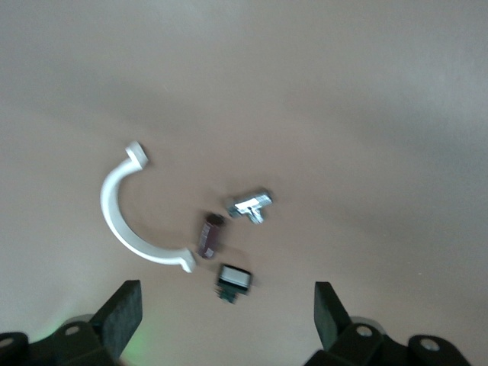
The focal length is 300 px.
[request] How far does the arm still need to advance before the fingertips are even with the white curved clamp located at [123, 221] (centimeters)? Tell me briefly.
[reply] 27.7 cm in the pointing direction.
[request] please estimate depth for the small switch located at [235, 280]
In centimeters, please. Tell me briefly.
[reply] The small switch located at [235, 280] sits about 43.4 cm away.
[request] The metal fitting located at [252, 205] left of the gripper? Write 1 for yes and 0 for no.
[reply] 0
[request] Is it a move to the right to line the TCP up with the white curved clamp located at [123, 221]? Write 1 for yes and 0 for no.
[reply] 0
